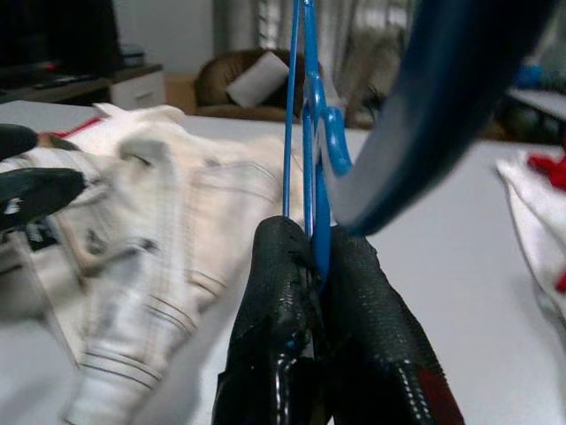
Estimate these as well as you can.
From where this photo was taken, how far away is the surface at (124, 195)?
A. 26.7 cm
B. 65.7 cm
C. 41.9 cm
A
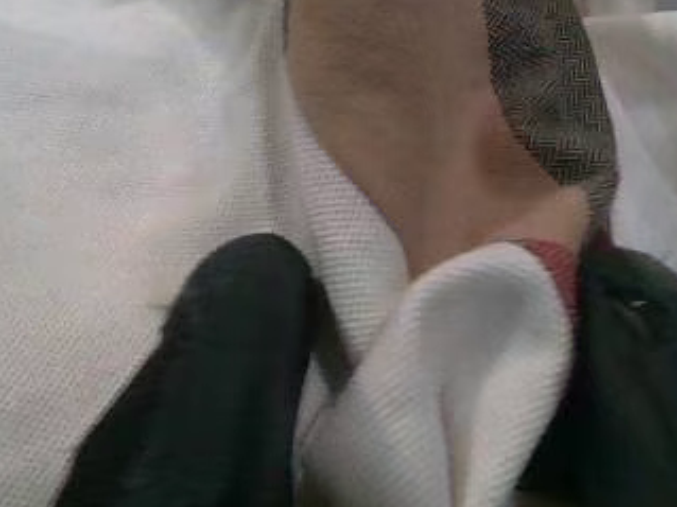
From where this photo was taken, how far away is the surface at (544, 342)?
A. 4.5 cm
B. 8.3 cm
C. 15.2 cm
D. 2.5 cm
B
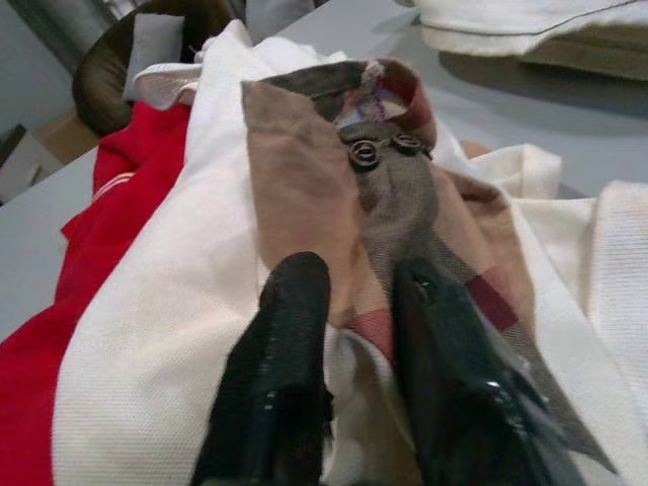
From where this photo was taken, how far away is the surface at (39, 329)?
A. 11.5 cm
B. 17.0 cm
B
